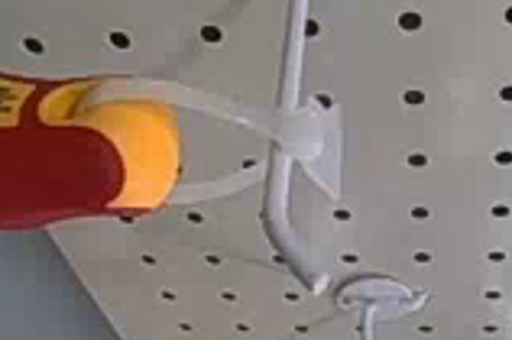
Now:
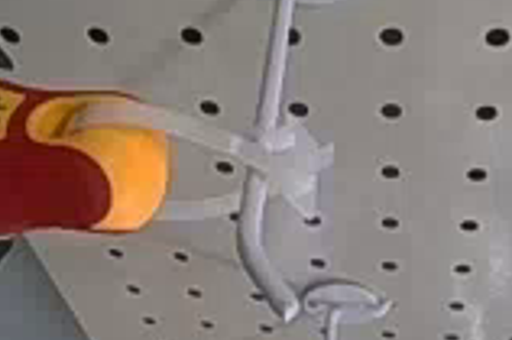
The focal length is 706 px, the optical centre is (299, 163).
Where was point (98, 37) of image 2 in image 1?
[120, 41]
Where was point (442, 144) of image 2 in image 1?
[467, 128]
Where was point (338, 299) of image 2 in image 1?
[372, 294]
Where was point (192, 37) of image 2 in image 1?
[212, 35]
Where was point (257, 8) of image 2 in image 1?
[273, 0]
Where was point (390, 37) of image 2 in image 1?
[408, 21]
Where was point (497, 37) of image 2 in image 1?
out of view
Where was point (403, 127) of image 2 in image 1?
[427, 114]
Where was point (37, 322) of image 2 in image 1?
[75, 336]
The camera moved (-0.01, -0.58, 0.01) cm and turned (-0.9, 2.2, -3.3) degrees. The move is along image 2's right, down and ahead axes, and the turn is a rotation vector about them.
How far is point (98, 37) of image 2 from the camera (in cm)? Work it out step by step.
Match in image 1: (120, 41)
Lens distortion: small
With the camera's turn undone = (120, 41) rotated by (0.9, -2.2, 3.3) degrees = (98, 17)
Parallax in y = 17 - 37 = -20 px
Pixels from centre = 17 - 163 = -146 px
Depth = (focal length * move down - pixels from centre * move ahead) / parallax = (706 * (-0.58) - (-146) * 0.01) / (-20) = (-409.48 - (-1.46)) / (-20) = -408.02 / (-20) = 20.4 cm
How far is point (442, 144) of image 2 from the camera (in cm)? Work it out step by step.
Match in image 1: (467, 128)
Lens distortion: small
With the camera's turn undone = (467, 128) rotated by (0.9, -2.2, 3.3) degrees = (441, 126)
Parallax in y = 126 - 144 = -18 px
Pixels from centre = 126 - 163 = -37 px
Depth = (focal length * move down - pixels from centre * move ahead) / parallax = (706 * (-0.58) - (-37) * 0.01) / (-18) = (-409.48 - (-0.37)) / (-18) = -409.11 / (-18) = 22.7 cm
